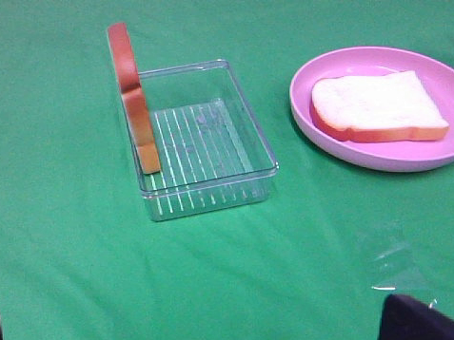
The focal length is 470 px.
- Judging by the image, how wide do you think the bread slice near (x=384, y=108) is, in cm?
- 13.4 cm
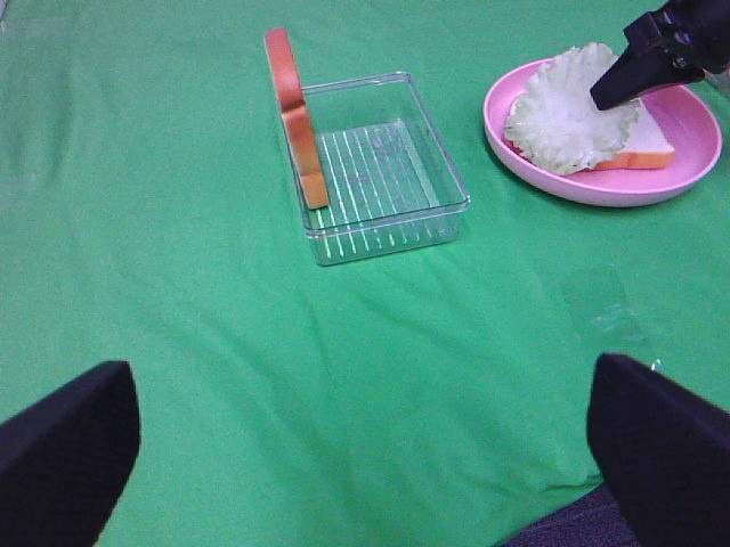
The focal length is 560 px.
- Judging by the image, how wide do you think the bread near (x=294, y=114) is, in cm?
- 2.1 cm
